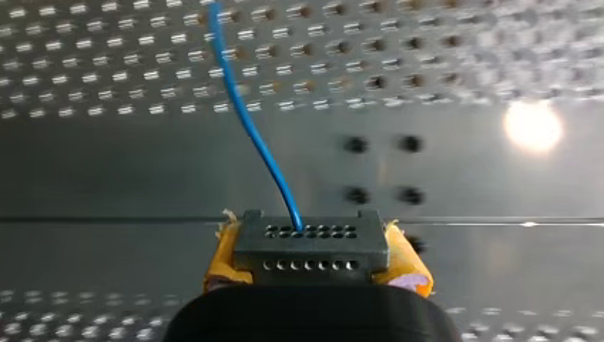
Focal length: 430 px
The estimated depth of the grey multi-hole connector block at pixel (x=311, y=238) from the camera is 0.119 m.
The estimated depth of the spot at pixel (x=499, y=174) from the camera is 0.239 m.
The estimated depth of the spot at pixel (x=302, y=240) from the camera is 0.118 m.
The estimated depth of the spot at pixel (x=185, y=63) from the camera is 0.251 m.
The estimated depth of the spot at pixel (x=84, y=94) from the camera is 0.263 m.
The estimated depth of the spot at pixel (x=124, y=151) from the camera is 0.266 m.
